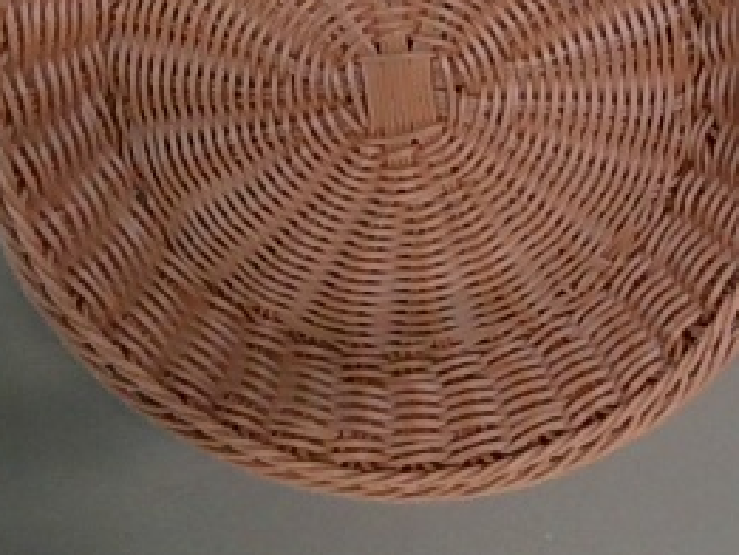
Does the spot at pixel <508, 295> fall at a range of less than 840 mm from the camera? Reply YES or NO.
YES
Now find how far the spot at pixel <508, 295> is from the spot at pixel <352, 318>.
62 mm
Is it more than 500 mm from the camera to the spot at pixel <539, 128>? Reply YES or NO.
NO
Estimate the real-world distance between the spot at pixel <83, 236> and the spot at pixel <556, 216>.
175 mm
Report the depth value at the spot at pixel <556, 216>.
417 mm
